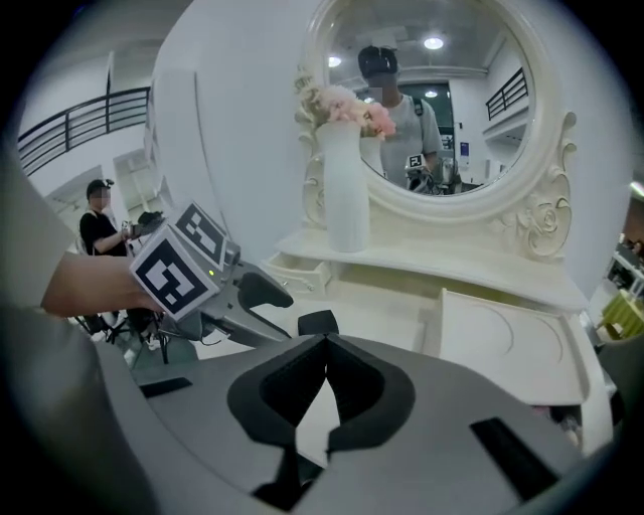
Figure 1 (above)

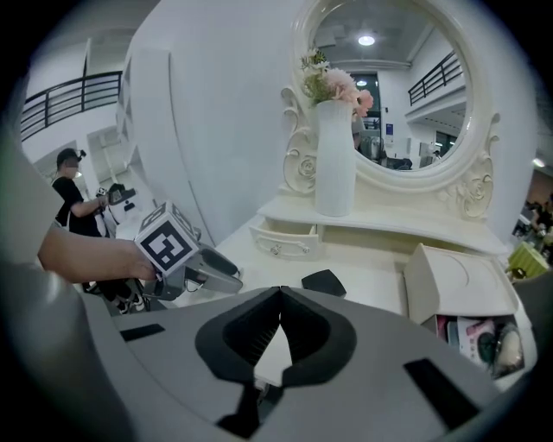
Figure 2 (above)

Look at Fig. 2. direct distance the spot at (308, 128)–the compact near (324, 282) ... 0.366 m
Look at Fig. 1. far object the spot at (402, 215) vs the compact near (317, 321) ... The spot at (402, 215)
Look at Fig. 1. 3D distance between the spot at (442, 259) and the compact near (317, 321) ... 0.253 m
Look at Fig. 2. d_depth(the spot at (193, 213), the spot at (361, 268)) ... 0.553 m
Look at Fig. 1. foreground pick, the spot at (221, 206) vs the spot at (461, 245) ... The spot at (461, 245)
